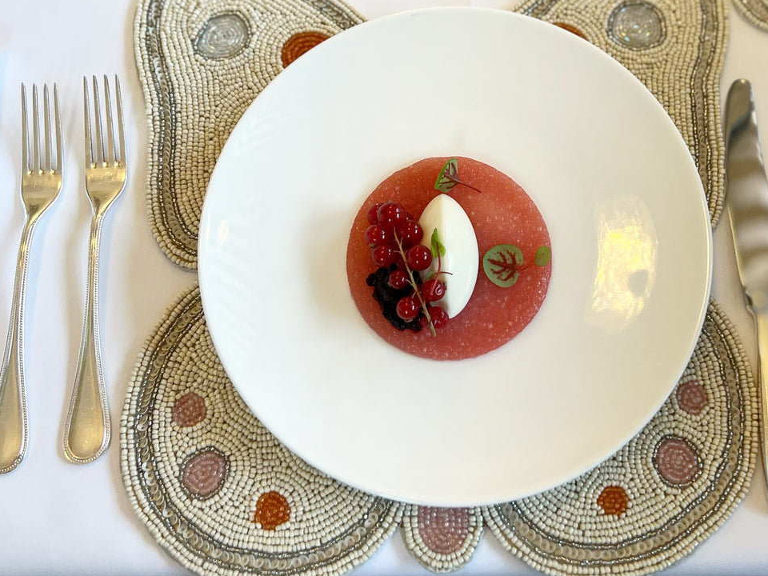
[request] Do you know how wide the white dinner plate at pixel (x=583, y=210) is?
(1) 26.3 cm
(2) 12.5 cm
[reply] (1) 26.3 cm
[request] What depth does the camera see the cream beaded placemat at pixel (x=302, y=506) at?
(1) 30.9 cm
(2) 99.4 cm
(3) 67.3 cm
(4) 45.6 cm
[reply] (4) 45.6 cm
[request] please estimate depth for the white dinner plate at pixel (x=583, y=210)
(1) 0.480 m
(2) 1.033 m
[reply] (1) 0.480 m
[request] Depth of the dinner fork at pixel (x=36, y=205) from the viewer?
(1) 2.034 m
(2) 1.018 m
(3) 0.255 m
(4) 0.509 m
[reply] (4) 0.509 m
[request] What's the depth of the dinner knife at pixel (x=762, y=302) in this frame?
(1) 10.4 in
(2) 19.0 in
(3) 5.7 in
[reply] (2) 19.0 in
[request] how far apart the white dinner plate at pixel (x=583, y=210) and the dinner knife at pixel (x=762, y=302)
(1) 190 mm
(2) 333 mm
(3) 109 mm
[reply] (3) 109 mm
